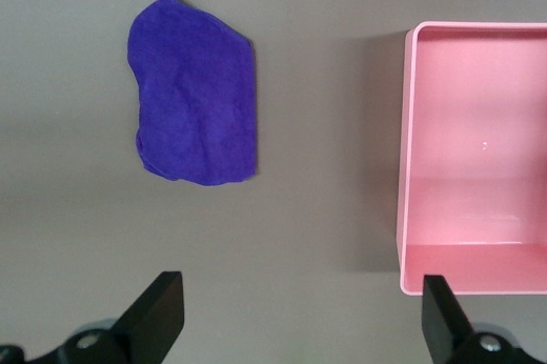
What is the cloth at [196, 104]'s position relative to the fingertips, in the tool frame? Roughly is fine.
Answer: 16 cm to the left; 6 cm up; 37 cm forward.
